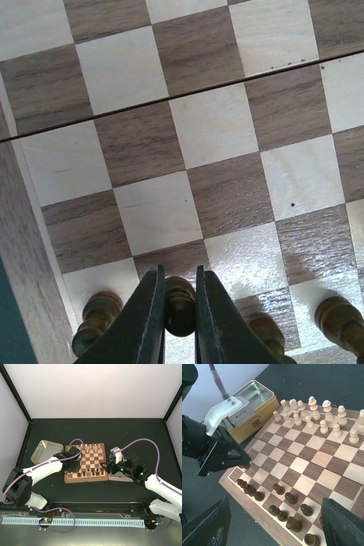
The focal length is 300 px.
Q1. Range to point [105, 81] in cm? Tell me briefly.
A1. 11.6cm from the camera.

Q2. Quick one: depth of the board at pixel [217, 143] in cm? Tell me briefly.
A2. Close to 11.9cm.

Q3. Let me know the depth of point [354, 146]. Report lengths in cm. Tell me briefly.
A3. About 12.1cm from the camera.

Q4. Find the distance between point [53, 226] and the camera. Report lengths in cm. Tell me briefly.
A4. About 12.1cm.

